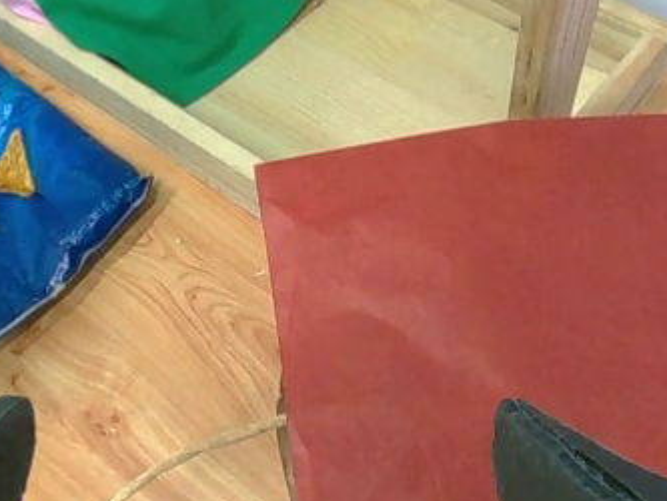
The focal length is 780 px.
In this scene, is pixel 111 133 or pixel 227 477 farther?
pixel 111 133

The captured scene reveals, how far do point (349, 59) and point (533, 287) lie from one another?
29.8cm

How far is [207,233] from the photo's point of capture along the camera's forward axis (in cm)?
52.6

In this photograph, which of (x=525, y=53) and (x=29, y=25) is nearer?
(x=525, y=53)

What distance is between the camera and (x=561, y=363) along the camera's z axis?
31.8cm

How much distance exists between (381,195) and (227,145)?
0.562 feet

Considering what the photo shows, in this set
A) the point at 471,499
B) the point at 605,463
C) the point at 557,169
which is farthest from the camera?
the point at 557,169

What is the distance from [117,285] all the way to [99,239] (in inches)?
1.29

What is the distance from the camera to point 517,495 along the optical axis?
0.442 ft

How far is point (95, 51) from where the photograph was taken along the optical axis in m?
0.55

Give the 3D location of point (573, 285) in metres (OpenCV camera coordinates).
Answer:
(0.102, 0.015, 0.336)

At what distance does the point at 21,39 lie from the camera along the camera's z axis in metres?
0.58

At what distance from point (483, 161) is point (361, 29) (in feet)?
0.86

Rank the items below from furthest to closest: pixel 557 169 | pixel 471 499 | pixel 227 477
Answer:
pixel 227 477, pixel 557 169, pixel 471 499

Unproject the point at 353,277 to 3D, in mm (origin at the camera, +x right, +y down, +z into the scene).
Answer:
(8, 12, 334)

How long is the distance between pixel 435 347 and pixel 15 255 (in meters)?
0.32

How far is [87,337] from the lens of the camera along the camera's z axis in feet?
1.64

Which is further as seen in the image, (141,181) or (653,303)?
(141,181)

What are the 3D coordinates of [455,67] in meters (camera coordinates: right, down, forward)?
(0.085, -0.127, 0.564)

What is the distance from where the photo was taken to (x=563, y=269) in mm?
340

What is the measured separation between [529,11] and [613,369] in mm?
160

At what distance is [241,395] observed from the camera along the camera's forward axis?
467mm

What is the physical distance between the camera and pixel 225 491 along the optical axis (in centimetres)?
43.9
